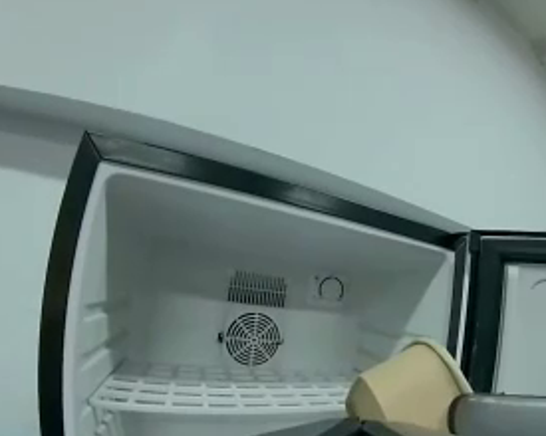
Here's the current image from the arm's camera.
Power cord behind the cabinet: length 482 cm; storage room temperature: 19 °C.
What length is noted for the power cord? 482 cm
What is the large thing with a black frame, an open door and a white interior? A small fridge or cooler
I'd like the distance from the camera to the container seen at [408, 395]. Roughly 11.4 cm.
How far into the scene is the surface at [284, 403], counting from the camera? Roughly 29.5 cm.
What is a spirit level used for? It is used to check whether a surface is level or upright.
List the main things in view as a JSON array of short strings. ["open fridge-like cabinet", "open door", "slotted white shelf", "round vent grille", "rectangular vent", "dial", "cream cup-like object", "gripper", "wall"]
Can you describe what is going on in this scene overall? A fridge-like cabinet with a black frame stands open against a pale wall, showing a white interior with a slotted shelf. A cream, rounded cup-like object is at the lower right, next to what looks like part of a gripper.
